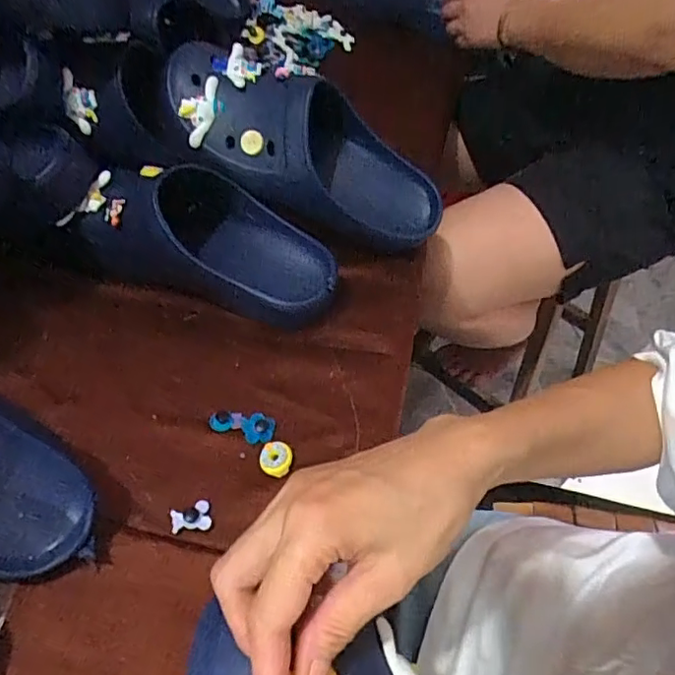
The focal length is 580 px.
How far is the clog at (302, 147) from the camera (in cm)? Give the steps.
Edges: (167, 81), (441, 206)
True span ≈ 27.7 cm
Span in the image = √((441 - 167)² + (206 - 81)²) = 301 px
Distance = focal length × true span / span in the image = 580 × 27.7 / 301 = 53.4 cm
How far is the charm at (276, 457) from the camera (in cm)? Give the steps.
Edges: (276, 441), (276, 478)
True span ≈ 2.7 cm
Span in the image = 478 - 441 = 37 px
Distance = focal length × true span / span in the image = 580 × 2.7 / 37 = 42.3 cm
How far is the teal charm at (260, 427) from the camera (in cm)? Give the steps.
Edges: (241, 428), (275, 428)
True span ≈ 2.6 cm
Span in the image = 275 - 241 = 34 px
Distance = focal length × true span / span in the image = 580 × 2.6 / 34 = 44.4 cm
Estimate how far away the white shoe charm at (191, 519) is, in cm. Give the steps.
Edges: (170, 519), (211, 515)
True span ≈ 2.8 cm
Span in the image = √((211 - 170)² + (519 - 515)²) = 41 px
Distance = focal length × true span / span in the image = 580 × 2.8 / 41 = 39.6 cm
